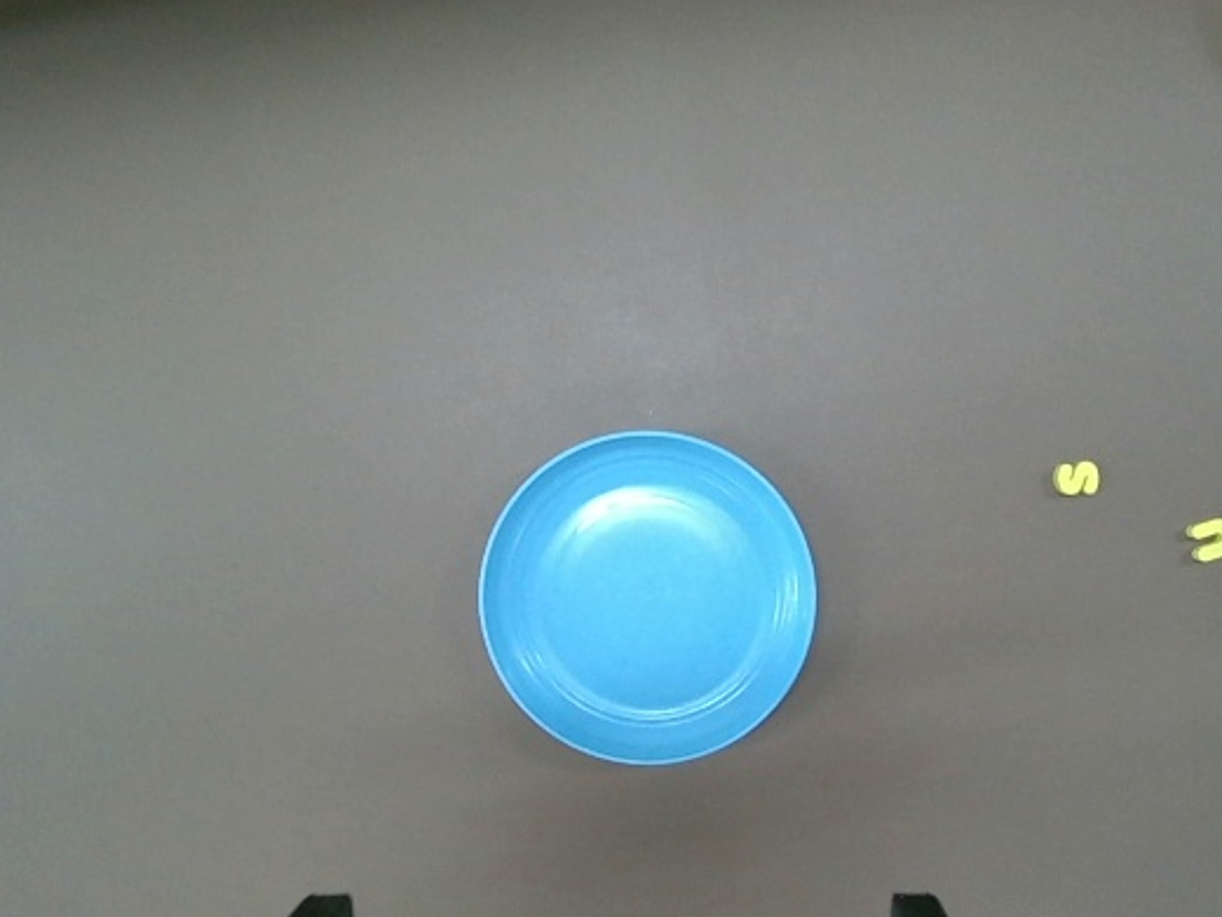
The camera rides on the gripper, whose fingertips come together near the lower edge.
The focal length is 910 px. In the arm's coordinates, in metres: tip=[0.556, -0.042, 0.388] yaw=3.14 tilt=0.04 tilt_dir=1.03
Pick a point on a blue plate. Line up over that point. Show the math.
Blue plate: pixel (646, 589)
Where the gripper would land: (678, 596)
Offset right in the picture ≈ -0.019 m
Offset up in the picture ≈ 0.004 m
Picture right, in the arm's axes = (cos(yaw), sin(yaw)) = (cos(3.14), sin(3.14)) = (-1.000, 0.002)
Picture up, in the arm's axes = (-sin(yaw), cos(yaw)) = (-0.002, -1.000)
Move = offset right × picture right + offset up × picture up = -0.019 × (-1.000, 0.002) + 0.004 × (-0.002, -1.000) = (0.019, -0.004) m
New position = tip + move = (0.556, -0.042) + (0.019, -0.004) = (0.575, -0.046) m
Length of the move = √(0.019² + (-0.004)²) = 0.019 m
Lined up before moving (within 0.02 m)? 0.019 < 0.02, so yes
